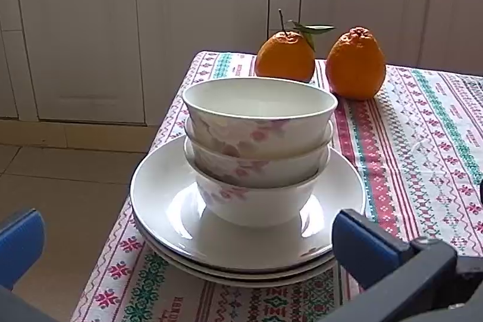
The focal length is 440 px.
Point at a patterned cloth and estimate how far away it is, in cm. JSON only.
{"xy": [423, 144], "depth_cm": 46.2}
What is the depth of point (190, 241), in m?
0.317
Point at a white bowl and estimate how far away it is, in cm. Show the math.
Location: (257, 122)
Opposite edges: (190, 118), (330, 118)
Apparent size = 330 − 190 = 140 px
True size ≈ 9.2 cm
Distance = focal length × true size ÷ apparent size = 440 × 9.2 ÷ 140 = 28.9 cm
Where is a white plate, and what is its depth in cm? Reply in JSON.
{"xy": [171, 211], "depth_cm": 34.1}
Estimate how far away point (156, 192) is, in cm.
34.8
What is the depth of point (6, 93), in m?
1.423
